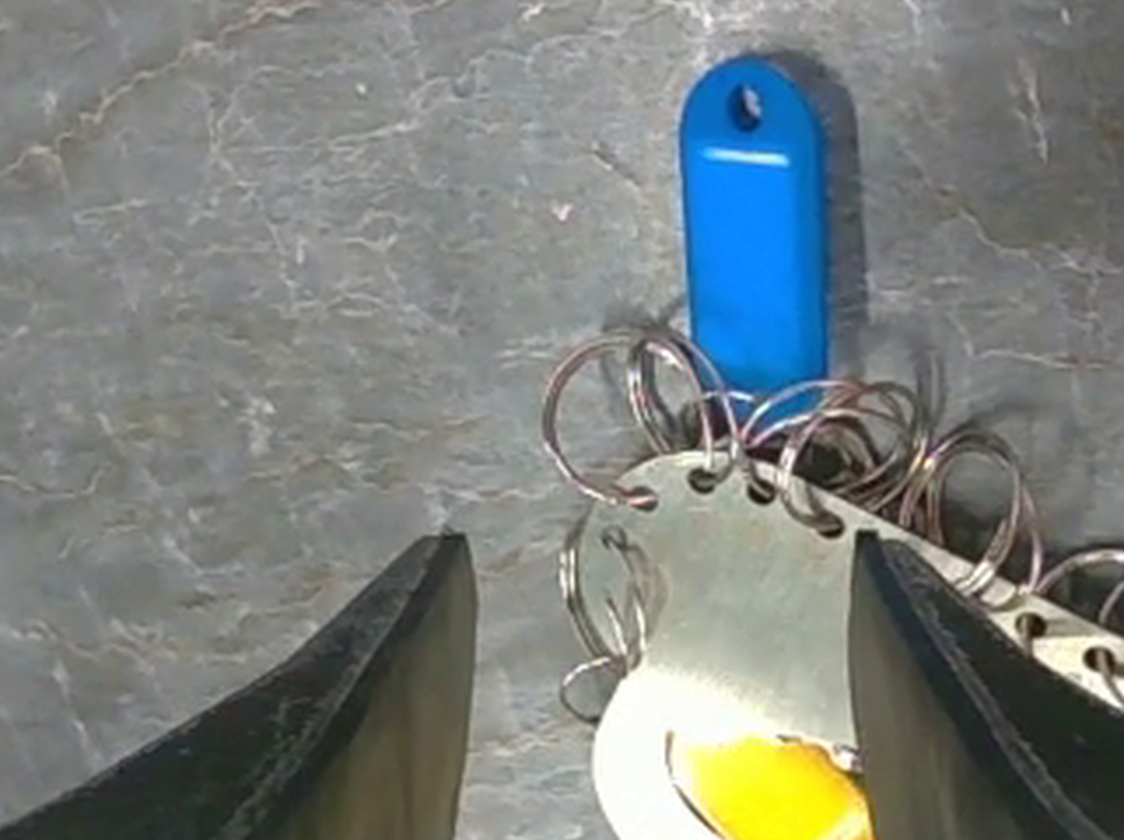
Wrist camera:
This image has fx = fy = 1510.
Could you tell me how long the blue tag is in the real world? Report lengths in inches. 1.7 inches
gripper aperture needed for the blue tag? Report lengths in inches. 0.7 inches
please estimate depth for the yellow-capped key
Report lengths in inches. 8.9 inches
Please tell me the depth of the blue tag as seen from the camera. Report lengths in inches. 7.5 inches
